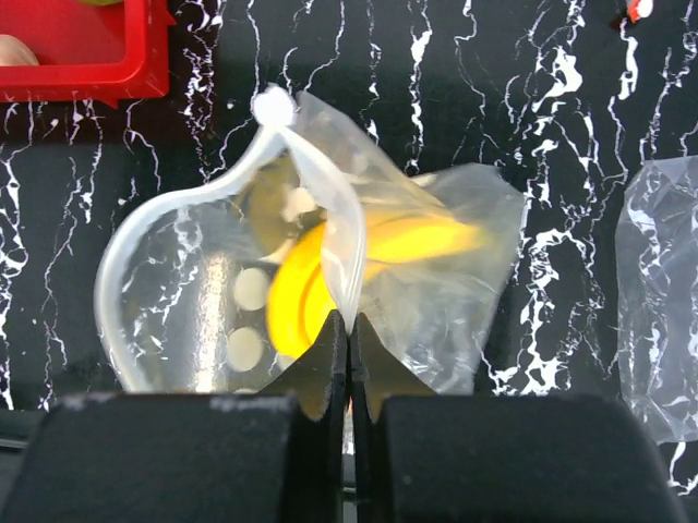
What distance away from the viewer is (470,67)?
359 mm

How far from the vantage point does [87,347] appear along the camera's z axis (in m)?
0.37

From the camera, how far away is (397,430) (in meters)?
0.04

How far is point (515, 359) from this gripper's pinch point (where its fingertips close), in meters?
0.27

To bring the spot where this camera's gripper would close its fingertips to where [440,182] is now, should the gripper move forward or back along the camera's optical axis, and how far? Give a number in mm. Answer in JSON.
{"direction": "forward", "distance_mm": 211}

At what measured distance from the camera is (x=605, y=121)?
358mm

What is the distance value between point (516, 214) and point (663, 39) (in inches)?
7.49

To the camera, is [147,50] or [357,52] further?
[357,52]

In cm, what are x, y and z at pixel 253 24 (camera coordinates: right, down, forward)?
(-8.5, -20.6, 36.1)

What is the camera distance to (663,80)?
0.36 meters

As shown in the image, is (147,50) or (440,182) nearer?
(147,50)

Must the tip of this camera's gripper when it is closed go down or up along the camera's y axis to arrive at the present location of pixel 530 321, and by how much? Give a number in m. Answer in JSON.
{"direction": "down", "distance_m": 0.029}

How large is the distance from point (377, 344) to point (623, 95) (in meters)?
0.37

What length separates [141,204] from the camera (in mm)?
368

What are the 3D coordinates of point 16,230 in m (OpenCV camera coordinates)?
(-0.296, -0.031, 0.372)

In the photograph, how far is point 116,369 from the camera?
14.84 inches

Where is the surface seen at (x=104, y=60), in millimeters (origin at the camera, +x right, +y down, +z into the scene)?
(-213, -176, 360)

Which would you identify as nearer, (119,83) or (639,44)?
(119,83)

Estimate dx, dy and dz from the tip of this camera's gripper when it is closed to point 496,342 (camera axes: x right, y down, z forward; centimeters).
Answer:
(12.5, 4.6, 21.7)

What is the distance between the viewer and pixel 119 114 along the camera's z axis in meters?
0.37

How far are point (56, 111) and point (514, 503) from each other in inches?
18.04

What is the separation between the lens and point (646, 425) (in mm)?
362

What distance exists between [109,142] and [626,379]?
0.49m

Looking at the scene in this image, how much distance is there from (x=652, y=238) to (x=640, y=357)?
0.337 ft

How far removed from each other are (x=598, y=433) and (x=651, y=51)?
17.41 inches
